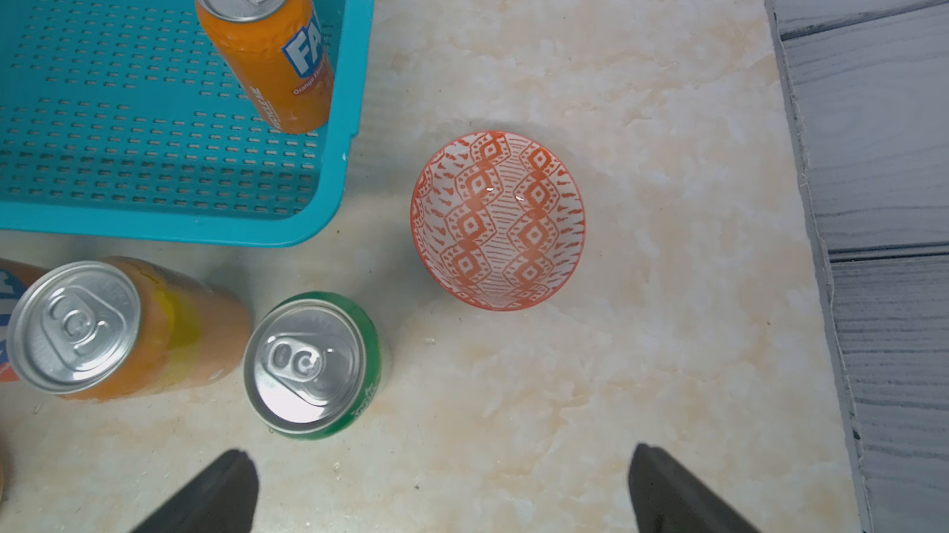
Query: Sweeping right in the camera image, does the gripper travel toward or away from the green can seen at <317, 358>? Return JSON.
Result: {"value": "away from"}
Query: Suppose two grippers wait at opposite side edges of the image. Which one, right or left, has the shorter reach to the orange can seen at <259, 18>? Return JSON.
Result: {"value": "left"}
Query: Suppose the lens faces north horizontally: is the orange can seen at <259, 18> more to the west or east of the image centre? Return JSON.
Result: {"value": "west"}
